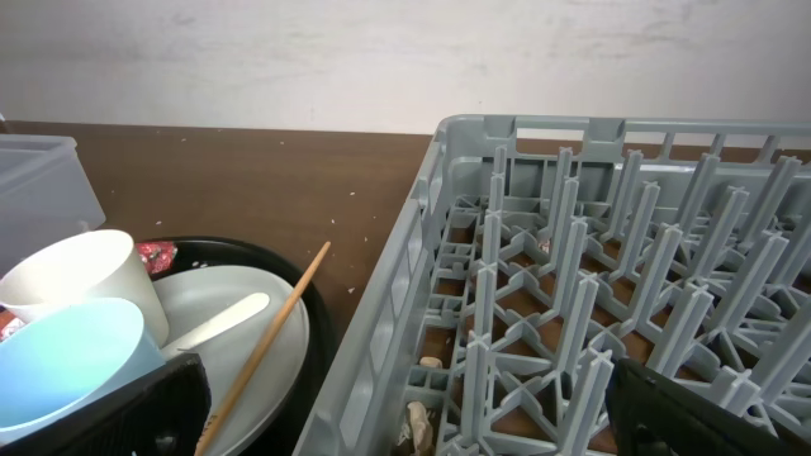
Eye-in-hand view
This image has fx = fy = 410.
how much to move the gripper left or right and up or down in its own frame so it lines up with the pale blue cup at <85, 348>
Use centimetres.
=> left 18.3cm / down 9.0cm
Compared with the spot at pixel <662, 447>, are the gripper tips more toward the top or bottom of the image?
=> top
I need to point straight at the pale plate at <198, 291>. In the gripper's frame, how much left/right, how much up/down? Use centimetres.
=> left 17.7cm / down 12.7cm
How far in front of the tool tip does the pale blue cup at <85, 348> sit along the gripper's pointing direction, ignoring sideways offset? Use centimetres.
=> 11.1cm
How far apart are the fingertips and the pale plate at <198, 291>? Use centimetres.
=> 31.4cm
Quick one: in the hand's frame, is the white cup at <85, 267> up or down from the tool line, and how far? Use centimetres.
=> down 7.7cm
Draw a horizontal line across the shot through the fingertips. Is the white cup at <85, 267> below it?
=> no
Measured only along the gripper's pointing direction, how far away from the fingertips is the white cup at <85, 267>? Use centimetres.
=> 18.1cm
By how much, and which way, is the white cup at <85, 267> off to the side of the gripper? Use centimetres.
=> left 22.8cm
